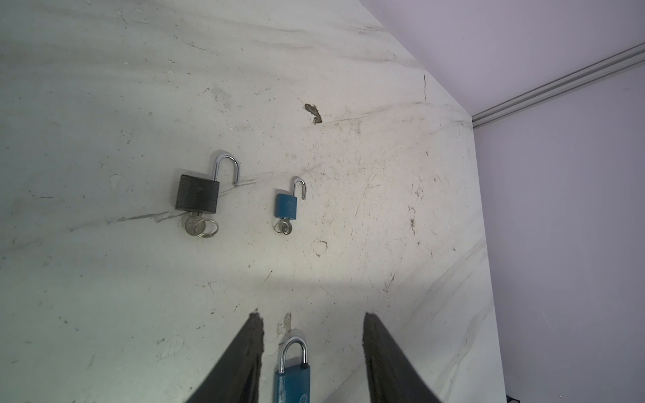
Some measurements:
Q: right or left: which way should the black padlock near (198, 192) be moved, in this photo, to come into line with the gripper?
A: Right.
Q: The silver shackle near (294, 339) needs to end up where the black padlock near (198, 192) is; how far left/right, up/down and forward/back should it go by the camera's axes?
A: Left: 81mm; up: 141mm; back: 34mm.
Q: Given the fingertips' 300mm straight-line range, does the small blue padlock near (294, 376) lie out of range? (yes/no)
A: No.
